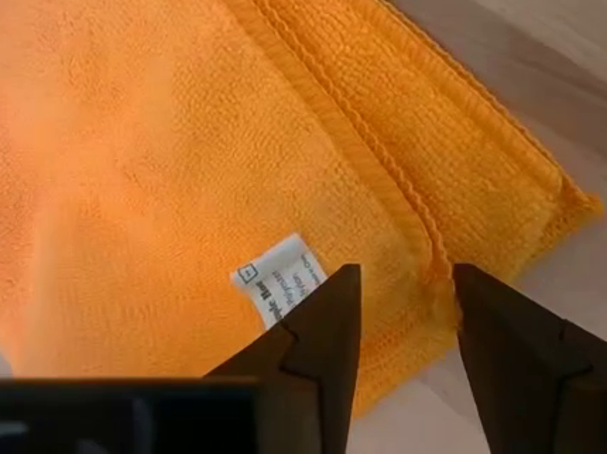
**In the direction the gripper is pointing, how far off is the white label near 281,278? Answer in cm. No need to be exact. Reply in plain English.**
In the gripper's forward direction, the gap from the tips to the white label near 281,278 measures 2 cm.

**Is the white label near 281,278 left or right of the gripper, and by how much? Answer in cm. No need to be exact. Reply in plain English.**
The lateral shift required before the jaws line up with the white label near 281,278 is 4 cm left.

